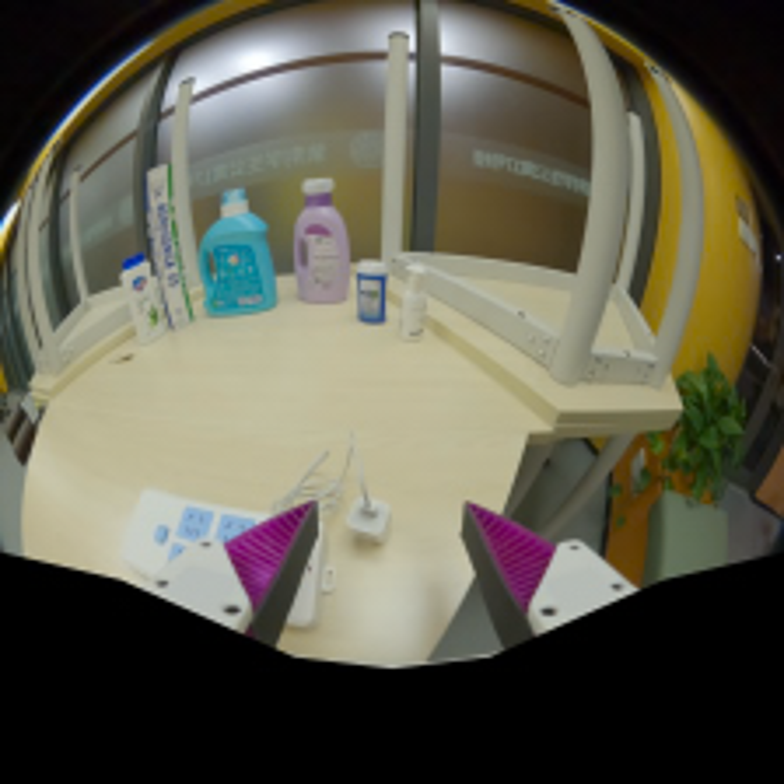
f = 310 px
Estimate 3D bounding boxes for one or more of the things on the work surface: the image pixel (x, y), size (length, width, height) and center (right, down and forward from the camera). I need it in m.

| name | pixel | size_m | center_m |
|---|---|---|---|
| white power plug | [369, 516] | [0.044, 0.035, 0.034] | [-0.018, 0.106, 0.249] |

